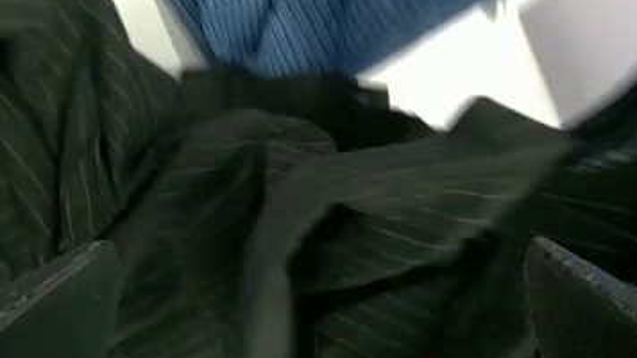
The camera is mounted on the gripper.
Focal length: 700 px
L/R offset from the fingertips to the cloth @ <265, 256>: 2.1 cm left
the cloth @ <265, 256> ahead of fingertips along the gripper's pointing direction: 8.5 cm
